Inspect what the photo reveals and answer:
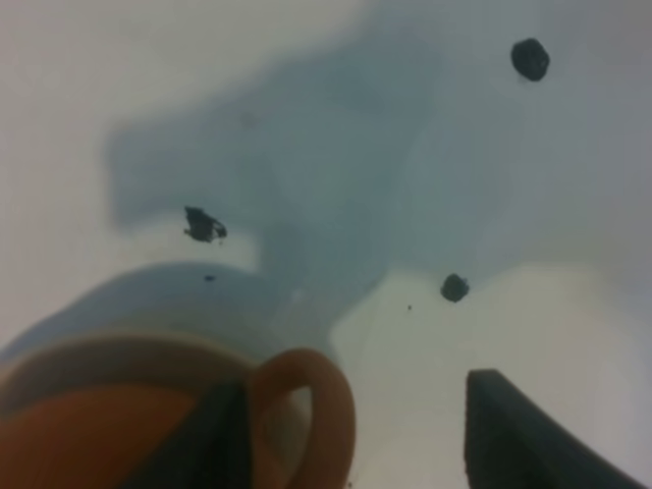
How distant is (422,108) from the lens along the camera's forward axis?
0.154 m

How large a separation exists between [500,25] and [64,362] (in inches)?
5.40

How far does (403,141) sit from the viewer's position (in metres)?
0.156

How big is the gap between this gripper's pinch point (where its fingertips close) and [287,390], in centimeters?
4.7

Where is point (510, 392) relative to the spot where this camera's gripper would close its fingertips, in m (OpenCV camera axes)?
(0.028, -0.005, -0.016)

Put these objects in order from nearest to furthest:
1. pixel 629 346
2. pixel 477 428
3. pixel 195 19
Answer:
1. pixel 477 428
2. pixel 195 19
3. pixel 629 346

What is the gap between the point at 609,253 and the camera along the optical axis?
170mm

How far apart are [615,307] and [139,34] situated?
143 mm

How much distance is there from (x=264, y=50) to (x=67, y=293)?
0.078m

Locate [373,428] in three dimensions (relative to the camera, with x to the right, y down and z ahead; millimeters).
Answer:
(13, 52, 178)

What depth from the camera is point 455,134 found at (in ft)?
0.514

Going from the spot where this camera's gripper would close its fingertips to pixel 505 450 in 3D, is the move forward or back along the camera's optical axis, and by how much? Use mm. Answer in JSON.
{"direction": "back", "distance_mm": 26}

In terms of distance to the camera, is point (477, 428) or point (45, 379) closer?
point (477, 428)

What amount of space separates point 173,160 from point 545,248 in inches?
3.92

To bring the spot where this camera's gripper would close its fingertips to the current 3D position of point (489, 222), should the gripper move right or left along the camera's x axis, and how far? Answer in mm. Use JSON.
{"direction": "right", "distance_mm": 40}

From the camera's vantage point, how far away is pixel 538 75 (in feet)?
0.507

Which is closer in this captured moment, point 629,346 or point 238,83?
point 238,83

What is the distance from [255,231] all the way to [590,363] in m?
0.103

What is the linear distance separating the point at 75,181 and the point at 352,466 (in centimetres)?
10.8

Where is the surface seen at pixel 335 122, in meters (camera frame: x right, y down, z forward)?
(0.002, -0.030, 0.153)

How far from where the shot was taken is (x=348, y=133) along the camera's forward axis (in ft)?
0.504

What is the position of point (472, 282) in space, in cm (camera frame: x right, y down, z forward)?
(3.9, 1.0, 16.8)

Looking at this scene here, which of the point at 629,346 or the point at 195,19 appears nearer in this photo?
the point at 195,19

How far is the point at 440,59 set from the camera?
151 millimetres

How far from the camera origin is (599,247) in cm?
17.0

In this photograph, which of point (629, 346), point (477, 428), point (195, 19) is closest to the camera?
point (477, 428)

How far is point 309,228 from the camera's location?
15.9cm
